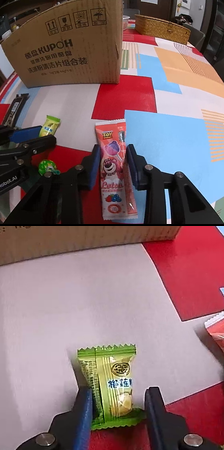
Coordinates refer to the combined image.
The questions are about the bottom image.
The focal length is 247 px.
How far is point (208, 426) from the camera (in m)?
0.134
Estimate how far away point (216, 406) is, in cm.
14.1
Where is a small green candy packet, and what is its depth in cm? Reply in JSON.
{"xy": [111, 386], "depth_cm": 12.0}
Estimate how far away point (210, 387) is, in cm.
14.6
